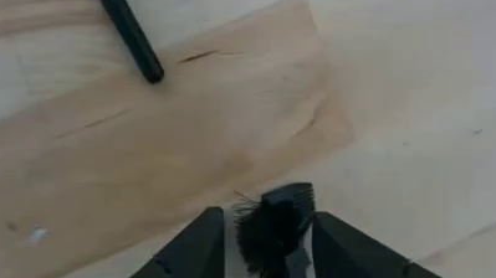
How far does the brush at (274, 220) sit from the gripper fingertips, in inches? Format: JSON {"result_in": 0.1}
